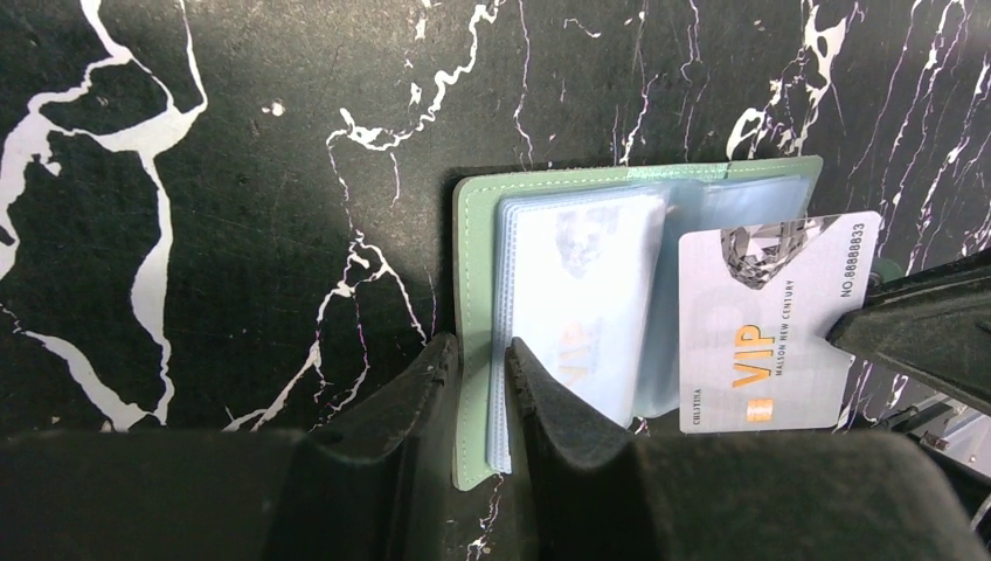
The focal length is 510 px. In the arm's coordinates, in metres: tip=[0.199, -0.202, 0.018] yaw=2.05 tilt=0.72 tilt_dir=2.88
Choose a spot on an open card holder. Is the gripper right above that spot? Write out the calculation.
Open card holder: pixel (473, 292)
Where the gripper would land: (478, 345)
Gap right in the image ≈ -0.002 m
Gap up in the image ≈ 0.018 m
Image right, in the arm's axes = (cos(yaw), sin(yaw)) = (cos(2.05), sin(2.05)) = (-0.461, 0.887)
Image up, in the arm's axes = (-sin(yaw), cos(yaw)) = (-0.887, -0.461)
Move = gap right * image right + gap up * image up = -0.002 * (-0.461, 0.887) + 0.018 * (-0.887, -0.461) = (-0.015, -0.010) m
New position = tip + move = (0.199, -0.202) + (-0.015, -0.010) = (0.184, -0.212) m
Length of the move = sqrt((-0.015)^2 + (-0.010)^2) = 0.018 m
Lined up (within 0.02 m)? 0.018 < 0.02, so yes
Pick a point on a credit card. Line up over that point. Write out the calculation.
Credit card: pixel (760, 320)
Where the gripper would land: (478, 345)
Gap right in the image ≈ 0.084 m
Gap up in the image ≈ 0.003 m
Image right, in the arm's axes = (cos(yaw), sin(yaw)) = (cos(2.05), sin(2.05)) = (-0.461, 0.887)
Image up, in the arm's axes = (-sin(yaw), cos(yaw)) = (-0.887, -0.461)
Move = gap right * image right + gap up * image up = 0.084 * (-0.461, 0.887) + 0.003 * (-0.887, -0.461) = (-0.041, 0.073) m
New position = tip + move = (0.199, -0.202) + (-0.041, 0.073) = (0.158, -0.129) m
Length of the move = sqrt((-0.041)^2 + 0.073^2) = 0.084 m
Lined up to begin with (within 0.02 m)? 0.084 >= 0.02, so no
